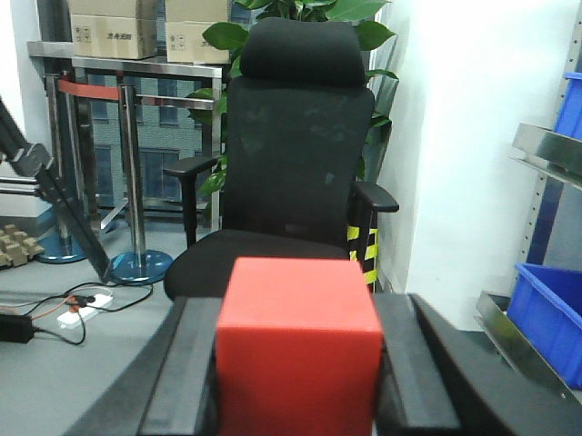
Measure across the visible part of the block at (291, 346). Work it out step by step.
Real size: about 3.0 cm
Endpoints: (215, 346), (382, 346)
Size in pixels = 382 - 215 = 167 px
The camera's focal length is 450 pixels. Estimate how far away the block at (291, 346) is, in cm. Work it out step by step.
Depth = focal length * real size / size in pixels = 450 * 3.0 / 167 = 8.1 cm
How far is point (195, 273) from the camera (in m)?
1.222
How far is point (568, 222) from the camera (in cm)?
152.8
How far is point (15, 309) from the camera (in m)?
1.774
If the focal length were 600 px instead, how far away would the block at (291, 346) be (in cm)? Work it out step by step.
Depth = focal length * real size / size in pixels = 600 * 3.0 / 167 = 10.8 cm
